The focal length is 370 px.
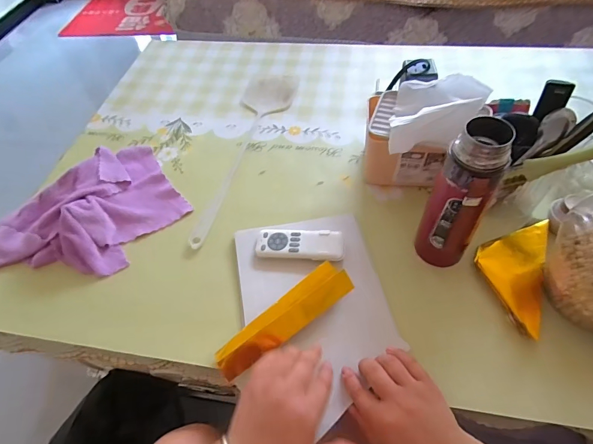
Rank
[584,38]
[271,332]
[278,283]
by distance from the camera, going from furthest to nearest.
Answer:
[584,38] → [278,283] → [271,332]

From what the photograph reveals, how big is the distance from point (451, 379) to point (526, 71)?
25.51 inches

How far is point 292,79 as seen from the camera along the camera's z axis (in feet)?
2.67

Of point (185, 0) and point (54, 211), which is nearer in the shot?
point (54, 211)

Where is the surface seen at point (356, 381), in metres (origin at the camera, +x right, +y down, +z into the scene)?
(0.066, 0.176, 0.406)

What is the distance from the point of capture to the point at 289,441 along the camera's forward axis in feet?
1.05

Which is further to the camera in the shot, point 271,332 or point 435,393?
point 271,332

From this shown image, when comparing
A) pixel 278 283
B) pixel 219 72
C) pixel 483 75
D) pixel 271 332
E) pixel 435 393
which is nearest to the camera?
pixel 435 393

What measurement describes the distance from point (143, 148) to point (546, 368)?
0.71 m

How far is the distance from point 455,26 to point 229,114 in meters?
0.90

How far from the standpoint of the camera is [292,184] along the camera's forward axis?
2.085 ft

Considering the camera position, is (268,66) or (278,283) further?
(268,66)

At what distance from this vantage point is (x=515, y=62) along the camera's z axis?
2.570 ft

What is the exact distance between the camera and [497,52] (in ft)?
2.68

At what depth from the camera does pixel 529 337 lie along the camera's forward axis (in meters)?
0.44

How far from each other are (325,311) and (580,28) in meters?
1.25

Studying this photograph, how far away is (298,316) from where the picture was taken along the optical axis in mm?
452

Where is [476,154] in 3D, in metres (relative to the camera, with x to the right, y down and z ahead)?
(0.182, -0.068, 0.370)

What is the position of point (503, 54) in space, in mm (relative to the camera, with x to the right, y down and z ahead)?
(456, -369, 807)

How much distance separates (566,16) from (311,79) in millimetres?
873

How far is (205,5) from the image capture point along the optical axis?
4.285ft

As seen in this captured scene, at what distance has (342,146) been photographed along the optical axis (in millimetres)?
678

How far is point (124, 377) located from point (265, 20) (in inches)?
46.59
